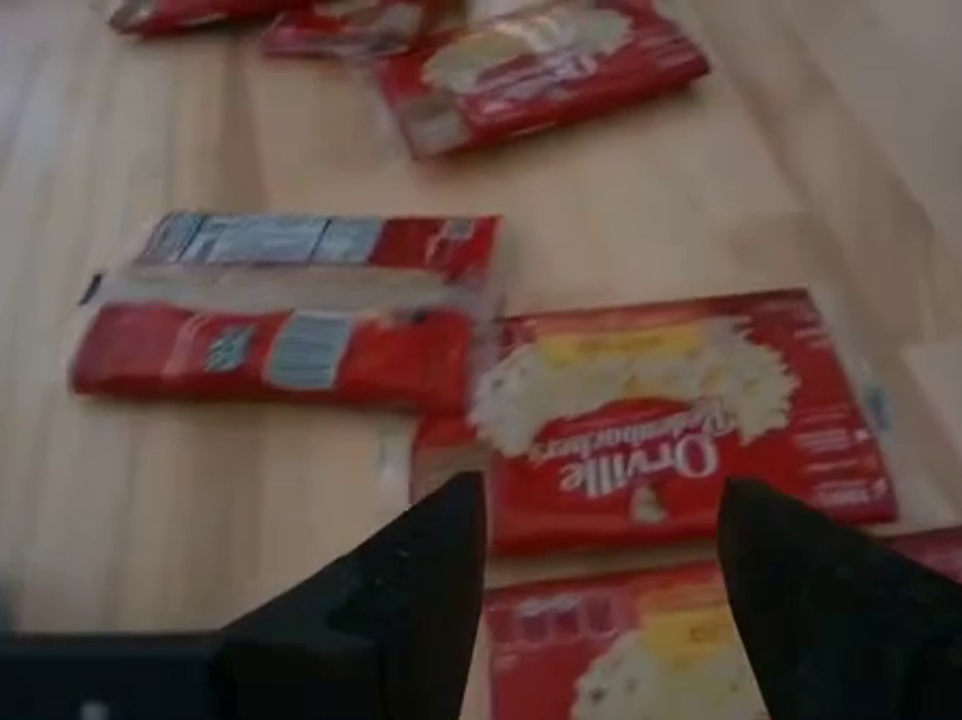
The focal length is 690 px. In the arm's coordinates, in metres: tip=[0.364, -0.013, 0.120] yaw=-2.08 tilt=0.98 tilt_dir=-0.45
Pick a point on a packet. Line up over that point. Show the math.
Packet: pixel (509, 75)
Spot straight below the gripper: (620, 684)
Offset right in the image ~ -0.039 m
Offset up in the image ~ 0.292 m
Image right, in the arm's axes = (cos(yaw), sin(yaw)) = (cos(-2.08), sin(-2.08)) = (-0.487, -0.873)
Image up, in the arm's axes = (-sin(yaw), cos(yaw)) = (0.873, -0.487)
Move = offset right * image right + offset up * image up = -0.039 * (-0.487, -0.873) + 0.292 * (0.873, -0.487) = (0.274, -0.108) m
Goal = tip + move = (0.364, -0.013) + (0.274, -0.108) = (0.638, -0.121) m
Distance to move = sqrt(0.274**2 + (-0.108)**2) = 0.295 m
Lined up to begin with (within 0.02 m)? 0.295 >= 0.02, so no
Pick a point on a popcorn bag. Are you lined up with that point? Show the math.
Popcorn bag: pixel (300, 308)
Spot straight below the gripper: (620, 684)
Offset right in the image ~ -0.120 m
Offset up in the image ~ 0.140 m
Image right, in the arm's axes = (cos(yaw), sin(yaw)) = (cos(-2.08), sin(-2.08)) = (-0.487, -0.873)
Image up, in the arm's axes = (-sin(yaw), cos(yaw)) = (0.873, -0.487)
Move = offset right * image right + offset up * image up = -0.120 * (-0.487, -0.873) + 0.140 * (0.873, -0.487) = (0.181, 0.037) m
Goal = tip + move = (0.364, -0.013) + (0.181, 0.037) = (0.545, 0.024) m
Distance to move = sqrt(0.181**2 + 0.037**2) = 0.185 m
Lined up (within 0.02 m)? 0.185 >= 0.02, so no
